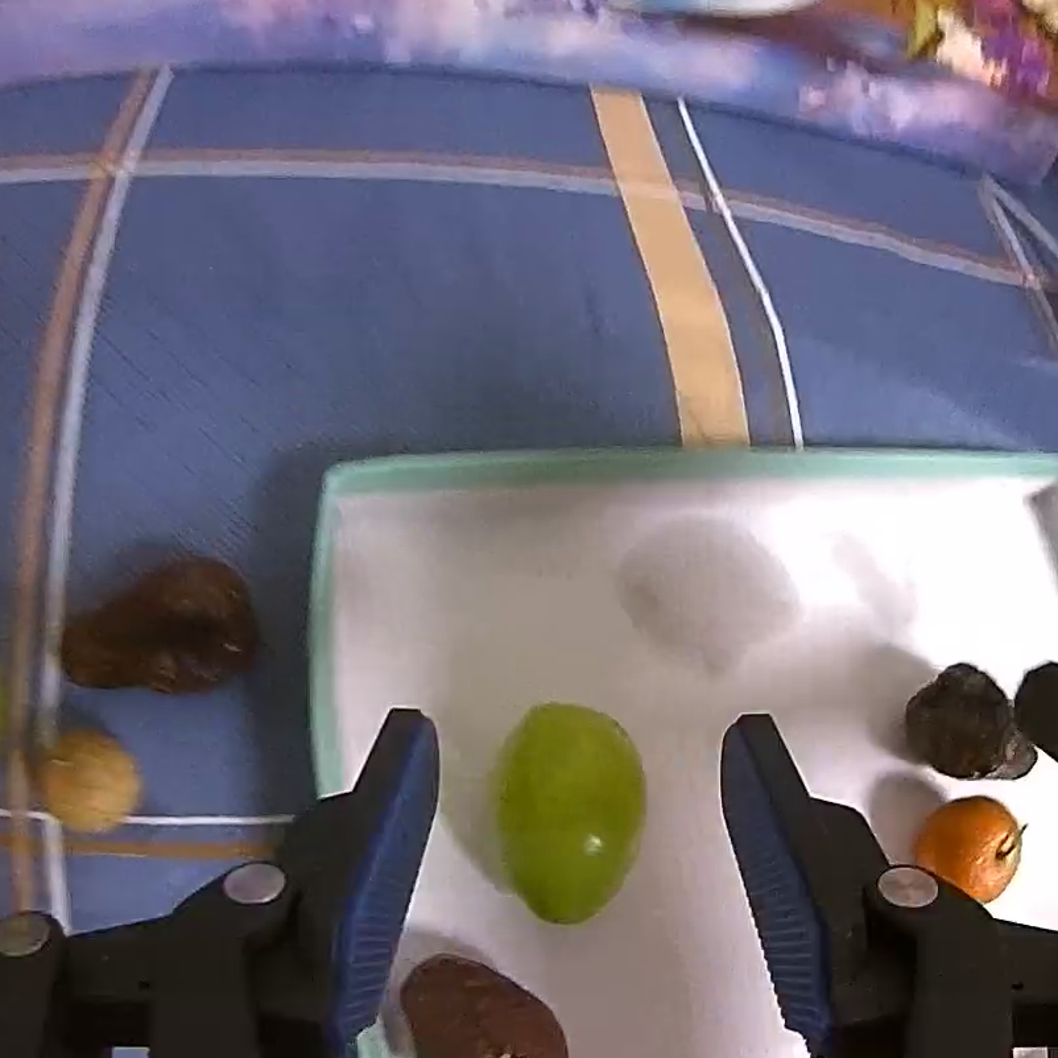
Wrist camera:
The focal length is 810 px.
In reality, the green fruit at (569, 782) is 3.4 cm wide.
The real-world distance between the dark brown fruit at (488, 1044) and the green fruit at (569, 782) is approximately 6.4 cm.
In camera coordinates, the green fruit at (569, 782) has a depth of 17.4 cm.
